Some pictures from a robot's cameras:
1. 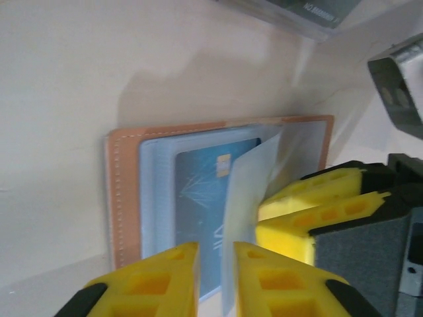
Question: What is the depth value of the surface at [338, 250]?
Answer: approx. 10.8 cm

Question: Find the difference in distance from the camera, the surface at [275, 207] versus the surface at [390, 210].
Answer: approx. 5.2 cm

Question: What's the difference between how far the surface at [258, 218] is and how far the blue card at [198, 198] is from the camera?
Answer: approx. 3.9 cm

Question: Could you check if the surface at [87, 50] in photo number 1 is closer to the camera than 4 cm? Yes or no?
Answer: no

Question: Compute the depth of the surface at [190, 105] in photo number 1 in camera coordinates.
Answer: approx. 11.9 cm

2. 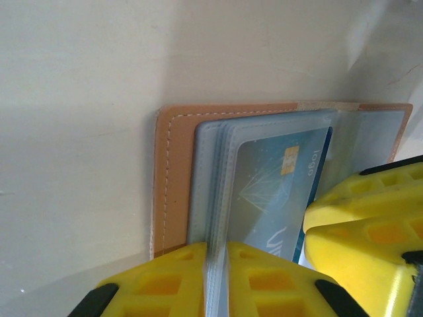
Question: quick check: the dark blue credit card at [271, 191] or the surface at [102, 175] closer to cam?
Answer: the surface at [102, 175]

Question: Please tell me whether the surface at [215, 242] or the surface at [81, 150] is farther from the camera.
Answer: the surface at [215, 242]

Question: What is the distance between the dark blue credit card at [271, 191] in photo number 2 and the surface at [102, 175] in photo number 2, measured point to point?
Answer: approx. 5.9 cm

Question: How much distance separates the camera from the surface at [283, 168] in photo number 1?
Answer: approx. 16.8 cm

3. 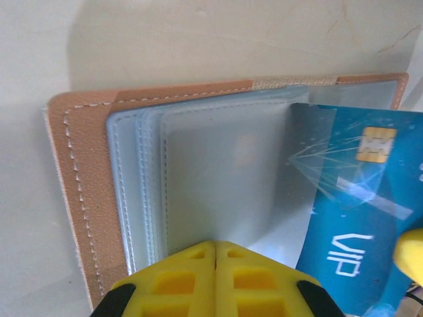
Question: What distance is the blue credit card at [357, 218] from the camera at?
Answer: approx. 9.3 cm

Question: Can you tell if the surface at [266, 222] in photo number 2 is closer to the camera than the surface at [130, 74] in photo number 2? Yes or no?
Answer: no

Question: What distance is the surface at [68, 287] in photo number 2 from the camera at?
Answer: approx. 7.6 cm

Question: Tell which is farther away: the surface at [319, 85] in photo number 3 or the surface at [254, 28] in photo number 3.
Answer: the surface at [319, 85] in photo number 3

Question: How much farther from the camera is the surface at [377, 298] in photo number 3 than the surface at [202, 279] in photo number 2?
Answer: 2.8 cm

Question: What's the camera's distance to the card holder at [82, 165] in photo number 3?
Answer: approx. 6.2 cm

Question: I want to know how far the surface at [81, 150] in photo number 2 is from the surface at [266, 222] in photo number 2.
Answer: approx. 7.2 cm

